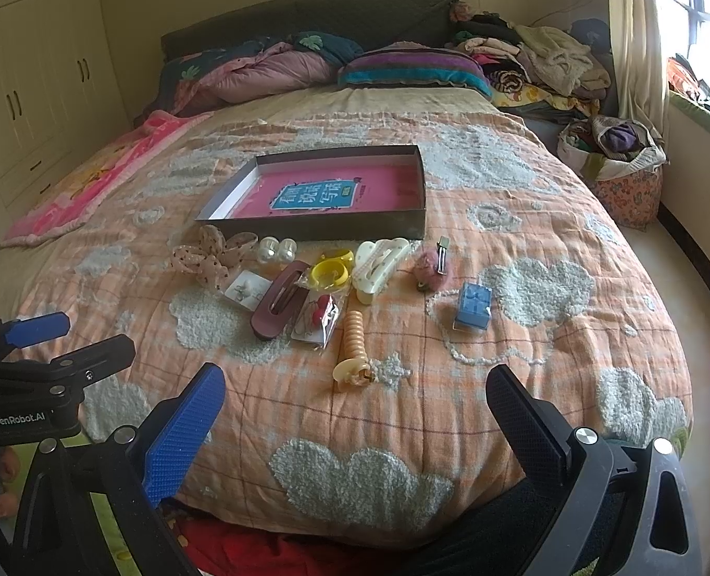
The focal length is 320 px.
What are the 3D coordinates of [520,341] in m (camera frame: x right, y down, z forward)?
(0.152, 0.050, 0.265)

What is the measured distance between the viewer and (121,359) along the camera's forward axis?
13.5 cm

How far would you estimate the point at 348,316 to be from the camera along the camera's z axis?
294mm

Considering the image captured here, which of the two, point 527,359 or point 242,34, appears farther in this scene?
point 242,34

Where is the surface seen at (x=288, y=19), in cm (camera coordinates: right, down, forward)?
(-44.2, -176.7, 152.1)

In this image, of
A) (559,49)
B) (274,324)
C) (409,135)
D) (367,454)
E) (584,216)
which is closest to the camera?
(367,454)

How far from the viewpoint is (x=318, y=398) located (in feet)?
0.825

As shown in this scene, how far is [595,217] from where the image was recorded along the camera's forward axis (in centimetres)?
37.2

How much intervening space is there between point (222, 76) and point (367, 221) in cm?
132.0

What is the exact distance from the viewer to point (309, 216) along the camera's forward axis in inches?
14.19

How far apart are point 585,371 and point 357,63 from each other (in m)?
1.357

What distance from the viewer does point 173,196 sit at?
550 millimetres

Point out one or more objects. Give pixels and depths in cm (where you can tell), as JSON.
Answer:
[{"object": "dotted fabric bow", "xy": [208, 257], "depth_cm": 33.2}, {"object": "pink fuzzy clip", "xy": [431, 265], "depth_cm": 30.1}, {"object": "orange spiral clip", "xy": [353, 348], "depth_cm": 26.7}, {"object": "yellow ring", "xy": [330, 272]}, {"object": "cloth basket", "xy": [619, 171], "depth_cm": 94.5}, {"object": "small blue box", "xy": [474, 306], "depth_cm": 27.2}]

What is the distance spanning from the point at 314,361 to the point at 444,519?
182 millimetres

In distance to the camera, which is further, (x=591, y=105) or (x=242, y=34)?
(x=242, y=34)

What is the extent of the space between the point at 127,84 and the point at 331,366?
124.91 inches

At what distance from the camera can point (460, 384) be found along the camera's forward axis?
24.4 cm

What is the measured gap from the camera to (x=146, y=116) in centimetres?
128.0
